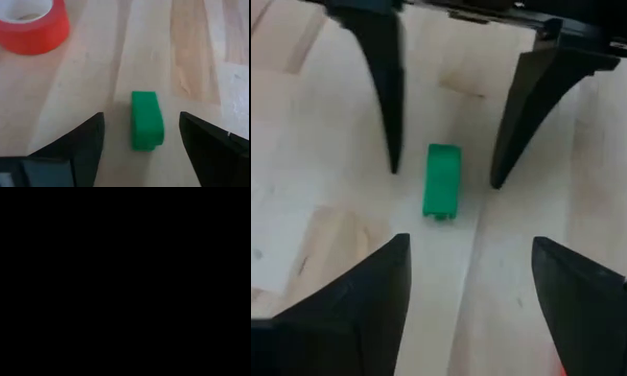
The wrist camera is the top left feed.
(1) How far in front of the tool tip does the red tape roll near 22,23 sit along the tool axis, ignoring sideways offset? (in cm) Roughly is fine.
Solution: Along the gripper's pointing direction, the red tape roll near 22,23 lies ahead of the fingertips by 3 centimeters.
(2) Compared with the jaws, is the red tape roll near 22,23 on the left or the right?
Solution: For alignment with the red tape roll near 22,23, the direction of travel is left.
